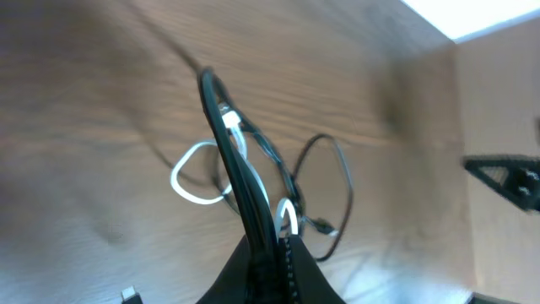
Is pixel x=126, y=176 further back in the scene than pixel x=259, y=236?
Yes

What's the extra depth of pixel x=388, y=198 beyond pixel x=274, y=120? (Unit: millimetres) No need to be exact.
179 millimeters

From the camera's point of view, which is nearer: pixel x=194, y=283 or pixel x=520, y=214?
Pixel x=194, y=283

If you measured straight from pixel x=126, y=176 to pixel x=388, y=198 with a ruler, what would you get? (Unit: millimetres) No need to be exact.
459 millimeters

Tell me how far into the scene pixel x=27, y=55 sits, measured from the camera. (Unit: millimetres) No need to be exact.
193 millimeters

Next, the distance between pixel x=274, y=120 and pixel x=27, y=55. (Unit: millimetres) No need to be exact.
235 millimeters

